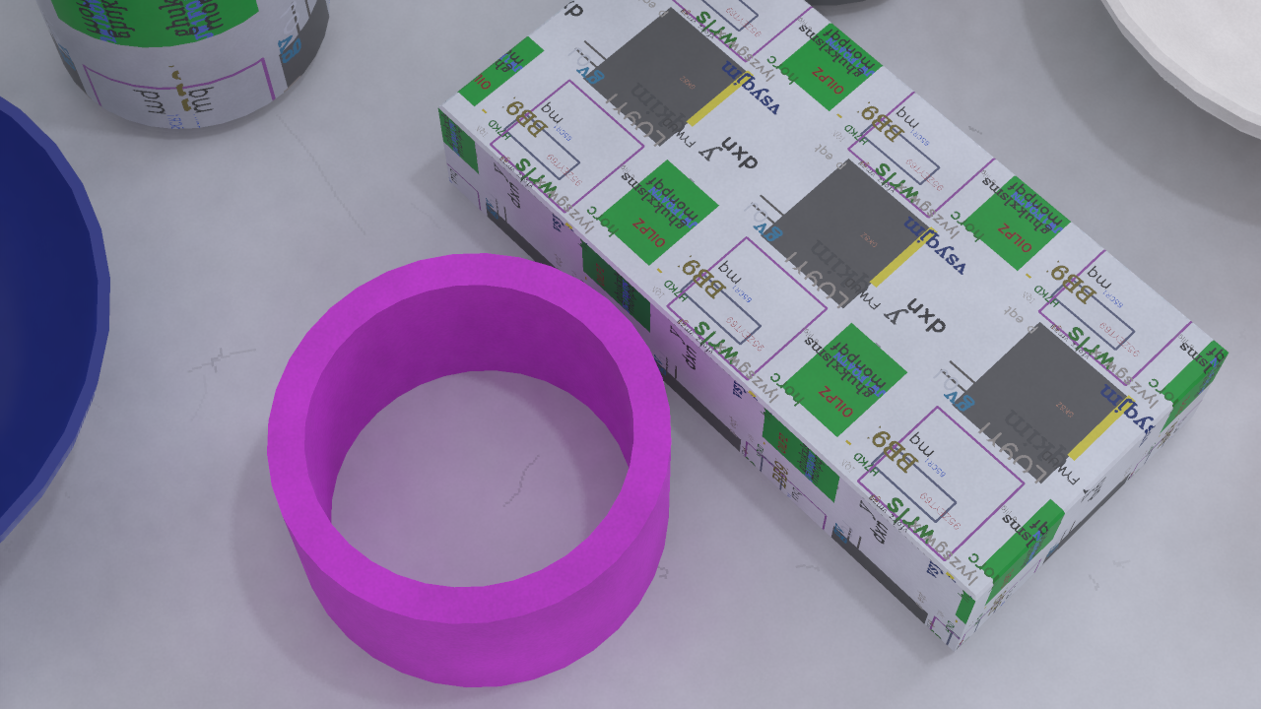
Between the box located at (834, 283) and the spot at (437, 218), the distance is 11.6 centimetres.
The camera is separated from the box located at (834, 283) by 52.6 centimetres.
The distance between the camera and the spot at (847, 133) comes out to 54.4 centimetres.
The distance from the camera to the spot at (775, 281) is 52.6 centimetres.
The spot at (499, 403) is at a depth of 55.5 centimetres.
